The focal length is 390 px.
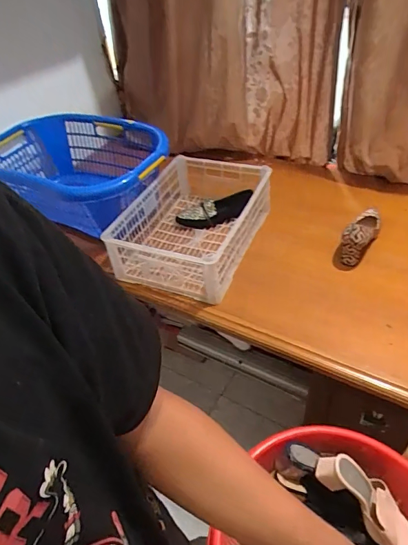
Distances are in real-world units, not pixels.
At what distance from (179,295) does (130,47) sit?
1.105 m

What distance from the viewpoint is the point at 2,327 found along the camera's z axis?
9.02 inches

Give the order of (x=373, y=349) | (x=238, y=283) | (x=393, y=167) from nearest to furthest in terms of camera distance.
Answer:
(x=373, y=349) → (x=238, y=283) → (x=393, y=167)

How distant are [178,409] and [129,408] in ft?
0.247

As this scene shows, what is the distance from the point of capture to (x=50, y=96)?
4.661 ft

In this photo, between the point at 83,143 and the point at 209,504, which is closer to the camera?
the point at 209,504

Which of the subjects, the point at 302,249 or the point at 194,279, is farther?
the point at 302,249

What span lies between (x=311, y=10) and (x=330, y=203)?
0.565 meters

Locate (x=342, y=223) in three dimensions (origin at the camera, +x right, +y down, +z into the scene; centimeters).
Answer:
(39.3, -14.0, 112.3)

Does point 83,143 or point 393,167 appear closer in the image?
point 393,167

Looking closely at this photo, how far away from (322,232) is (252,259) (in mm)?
211

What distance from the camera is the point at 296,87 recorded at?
1.334 meters

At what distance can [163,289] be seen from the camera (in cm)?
102.2

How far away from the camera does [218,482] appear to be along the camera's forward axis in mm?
407

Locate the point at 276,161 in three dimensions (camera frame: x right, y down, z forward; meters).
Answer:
(0.269, -0.411, 1.458)

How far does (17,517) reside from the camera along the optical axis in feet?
0.732

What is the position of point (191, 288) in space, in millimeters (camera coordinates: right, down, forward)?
(-30, 41, 993)

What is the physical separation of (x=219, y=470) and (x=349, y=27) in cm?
112.3

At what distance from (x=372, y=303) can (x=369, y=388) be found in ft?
0.713

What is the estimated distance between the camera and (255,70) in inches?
49.64

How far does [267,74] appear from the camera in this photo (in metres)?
1.255

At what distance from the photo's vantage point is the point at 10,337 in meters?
0.232

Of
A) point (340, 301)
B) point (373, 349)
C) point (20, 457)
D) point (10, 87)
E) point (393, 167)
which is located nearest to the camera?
point (20, 457)
